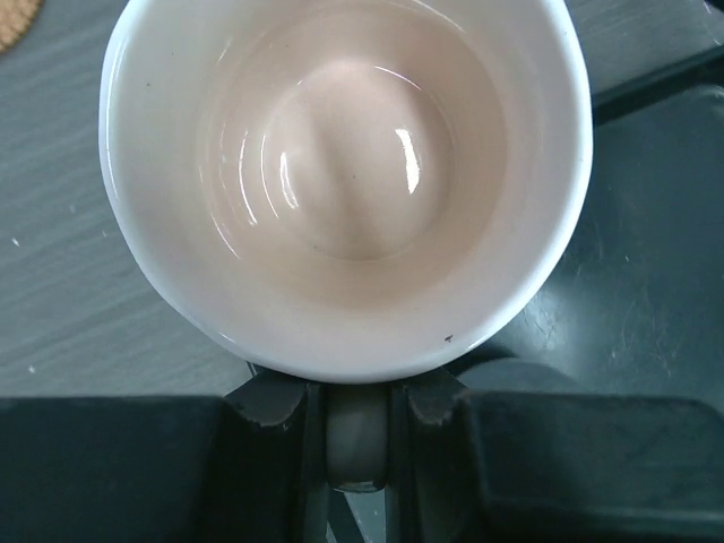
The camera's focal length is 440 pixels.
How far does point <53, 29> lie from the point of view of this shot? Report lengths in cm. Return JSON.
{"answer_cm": 24.4}

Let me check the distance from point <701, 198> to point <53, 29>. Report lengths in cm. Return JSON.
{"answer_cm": 39.0}

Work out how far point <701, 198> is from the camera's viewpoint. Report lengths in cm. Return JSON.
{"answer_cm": 26.9}

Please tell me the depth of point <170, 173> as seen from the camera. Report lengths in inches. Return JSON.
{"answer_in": 3.9}

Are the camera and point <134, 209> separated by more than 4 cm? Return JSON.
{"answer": true}

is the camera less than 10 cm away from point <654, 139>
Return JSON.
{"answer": false}

